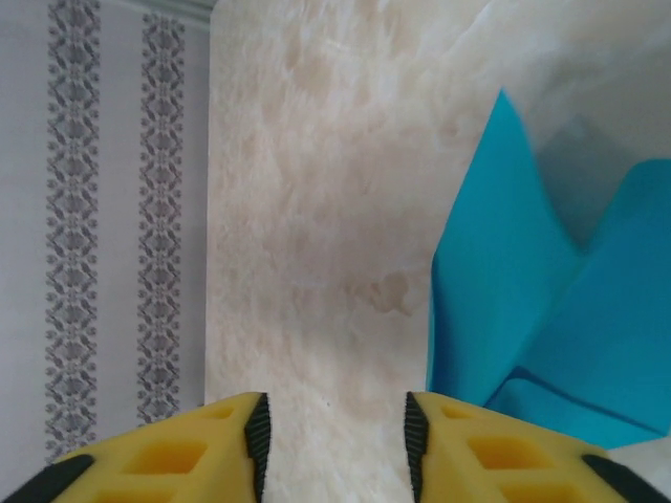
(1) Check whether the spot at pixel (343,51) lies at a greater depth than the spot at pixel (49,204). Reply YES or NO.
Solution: NO
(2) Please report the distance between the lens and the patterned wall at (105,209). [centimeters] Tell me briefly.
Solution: The distance from the camera to the patterned wall at (105,209) is 68.2 cm.
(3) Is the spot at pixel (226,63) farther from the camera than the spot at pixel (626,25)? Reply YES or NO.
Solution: YES
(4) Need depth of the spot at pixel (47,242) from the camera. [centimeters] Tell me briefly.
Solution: Seen from the camera, the spot at pixel (47,242) lies at a depth of 64.3 cm.
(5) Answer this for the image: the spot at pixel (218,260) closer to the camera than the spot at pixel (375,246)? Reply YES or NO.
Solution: NO
